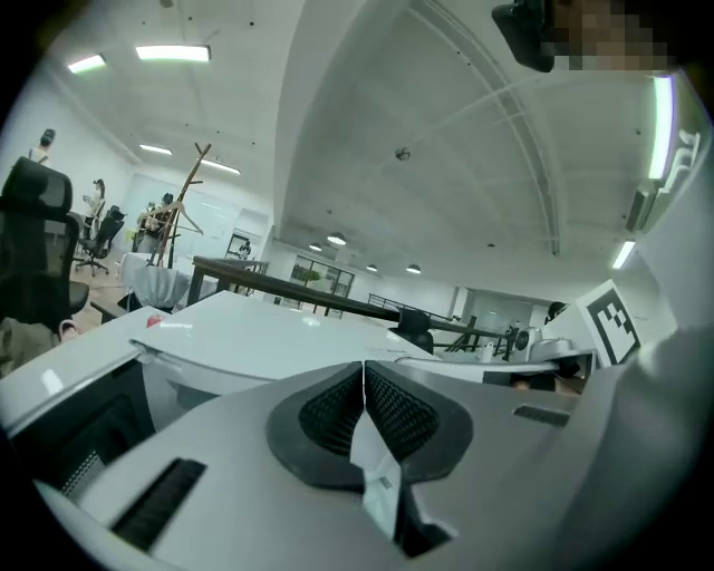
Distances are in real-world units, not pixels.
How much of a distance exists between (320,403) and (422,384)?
0.049 meters

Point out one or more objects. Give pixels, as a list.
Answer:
- coat stand (190,177)

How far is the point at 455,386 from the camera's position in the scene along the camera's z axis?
0.208ft

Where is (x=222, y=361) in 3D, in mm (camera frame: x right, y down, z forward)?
(-111, 65, 106)

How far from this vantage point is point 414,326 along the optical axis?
1.070 meters

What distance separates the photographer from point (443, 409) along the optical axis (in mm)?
52

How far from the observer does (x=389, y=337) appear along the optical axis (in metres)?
0.394

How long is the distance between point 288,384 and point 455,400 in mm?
75

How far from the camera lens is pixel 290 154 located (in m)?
1.339

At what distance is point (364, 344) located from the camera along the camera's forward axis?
0.962ft

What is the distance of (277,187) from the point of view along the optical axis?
6.834 ft

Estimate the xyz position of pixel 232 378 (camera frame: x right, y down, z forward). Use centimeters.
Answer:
(-9.9, 7.6, 10.2)

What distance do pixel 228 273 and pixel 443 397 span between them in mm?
915

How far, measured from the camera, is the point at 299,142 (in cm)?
124.1
